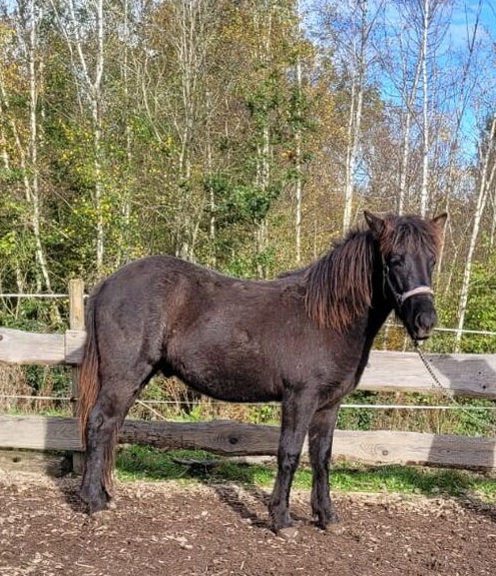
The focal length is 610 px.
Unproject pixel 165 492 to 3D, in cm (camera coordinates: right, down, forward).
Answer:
(-62, 154, 456)

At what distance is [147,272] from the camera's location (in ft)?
13.4

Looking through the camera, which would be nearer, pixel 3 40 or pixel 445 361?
pixel 445 361

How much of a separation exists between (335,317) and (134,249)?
8325 millimetres

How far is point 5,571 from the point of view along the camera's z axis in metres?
3.03

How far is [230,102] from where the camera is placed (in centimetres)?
1377

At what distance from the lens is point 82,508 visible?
160 inches

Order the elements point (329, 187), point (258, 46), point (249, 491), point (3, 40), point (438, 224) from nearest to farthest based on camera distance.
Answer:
point (438, 224) < point (249, 491) < point (3, 40) < point (258, 46) < point (329, 187)

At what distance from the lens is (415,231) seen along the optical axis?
359 centimetres

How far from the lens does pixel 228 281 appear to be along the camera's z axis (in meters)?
4.19

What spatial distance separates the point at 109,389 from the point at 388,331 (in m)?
6.65

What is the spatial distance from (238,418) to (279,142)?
26.8 feet

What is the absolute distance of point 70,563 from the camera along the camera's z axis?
320cm

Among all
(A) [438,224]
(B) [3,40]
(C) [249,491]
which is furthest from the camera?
(B) [3,40]

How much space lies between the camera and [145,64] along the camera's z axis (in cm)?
1334

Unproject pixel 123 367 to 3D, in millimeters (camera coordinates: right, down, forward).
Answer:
(-822, 524, 4005)

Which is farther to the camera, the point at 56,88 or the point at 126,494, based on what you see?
the point at 56,88

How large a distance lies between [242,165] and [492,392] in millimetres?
9214

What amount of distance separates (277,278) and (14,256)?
359 inches

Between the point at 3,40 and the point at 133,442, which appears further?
the point at 3,40

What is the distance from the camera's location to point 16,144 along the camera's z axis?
40.8 ft

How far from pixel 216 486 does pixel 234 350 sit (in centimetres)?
145

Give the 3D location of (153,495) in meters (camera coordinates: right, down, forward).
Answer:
(-0.70, 1.54, 4.47)
